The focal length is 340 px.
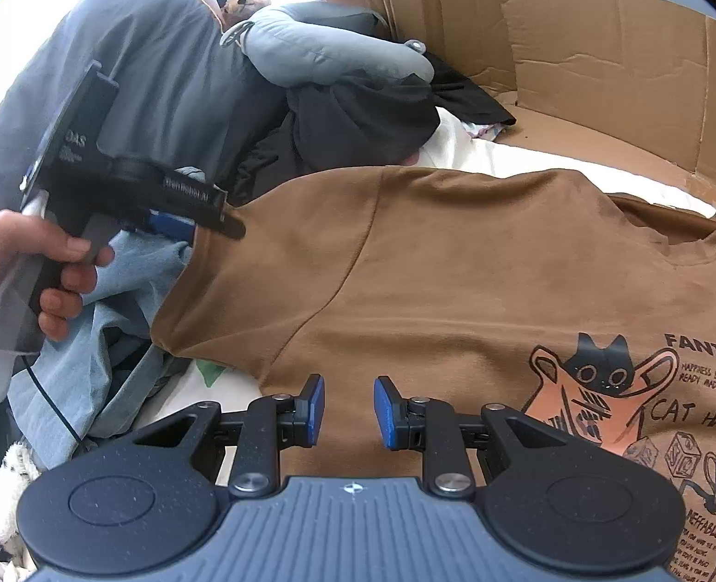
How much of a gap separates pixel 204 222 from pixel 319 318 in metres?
0.113

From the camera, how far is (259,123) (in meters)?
0.399

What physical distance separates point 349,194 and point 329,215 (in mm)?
28

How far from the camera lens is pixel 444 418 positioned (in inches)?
3.35

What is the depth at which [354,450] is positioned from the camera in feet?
0.662

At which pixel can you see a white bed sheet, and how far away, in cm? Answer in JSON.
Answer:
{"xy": [488, 155], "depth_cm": 34.7}

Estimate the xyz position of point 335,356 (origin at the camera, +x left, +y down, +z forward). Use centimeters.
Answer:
(1.6, 4.7, 24.3)

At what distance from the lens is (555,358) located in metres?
0.178

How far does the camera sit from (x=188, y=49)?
0.359m

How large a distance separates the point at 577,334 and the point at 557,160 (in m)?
0.240

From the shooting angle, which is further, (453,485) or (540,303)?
(540,303)

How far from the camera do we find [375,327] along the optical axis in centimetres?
24.7

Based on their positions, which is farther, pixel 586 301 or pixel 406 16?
pixel 406 16

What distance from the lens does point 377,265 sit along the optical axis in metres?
0.287

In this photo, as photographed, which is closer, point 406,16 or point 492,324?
point 492,324

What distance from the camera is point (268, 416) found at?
8.4 centimetres

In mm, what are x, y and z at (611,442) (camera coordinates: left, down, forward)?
(-150, 88, 147)

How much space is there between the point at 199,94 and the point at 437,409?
1.586 feet
